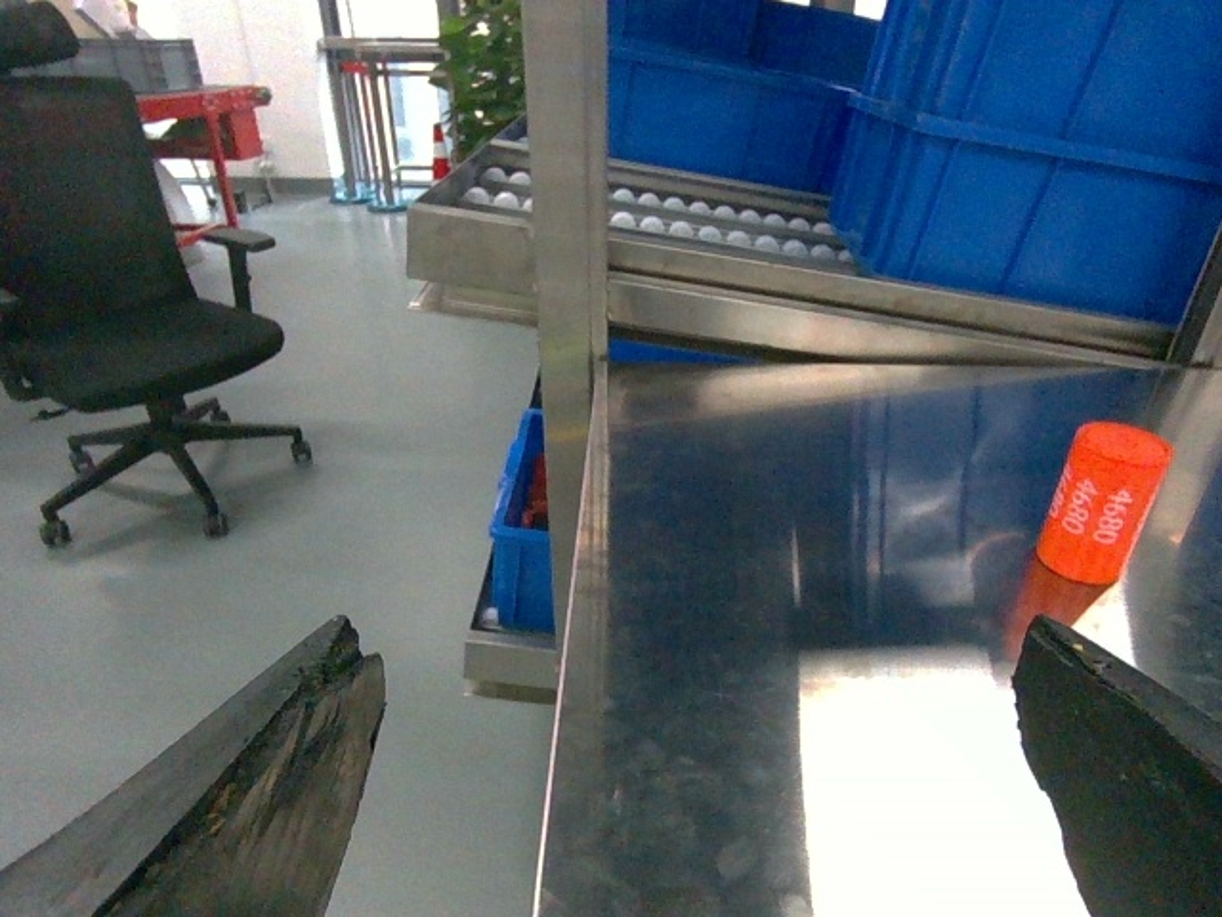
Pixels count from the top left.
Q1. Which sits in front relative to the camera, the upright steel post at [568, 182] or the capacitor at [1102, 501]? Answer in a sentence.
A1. Of the upright steel post at [568, 182] and the capacitor at [1102, 501], the shallower in depth is the capacitor.

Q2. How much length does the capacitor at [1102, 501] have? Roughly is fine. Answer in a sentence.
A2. The longest visible dimension of the capacitor at [1102, 501] is 10cm.

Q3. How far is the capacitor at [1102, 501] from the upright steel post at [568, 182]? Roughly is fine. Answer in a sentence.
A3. Measured in 3D, the distance from the capacitor at [1102, 501] to the upright steel post at [568, 182] is 47cm.

